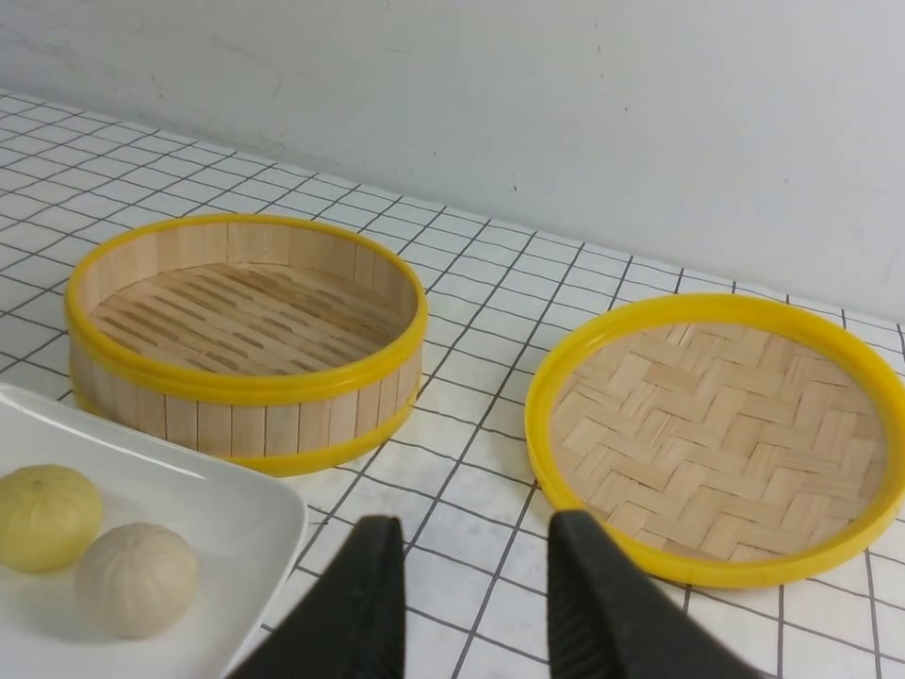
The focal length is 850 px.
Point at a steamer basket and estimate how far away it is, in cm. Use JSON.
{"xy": [248, 314], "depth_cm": 59.6}
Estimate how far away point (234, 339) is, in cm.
56.7
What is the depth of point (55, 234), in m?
0.72
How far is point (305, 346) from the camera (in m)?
0.57
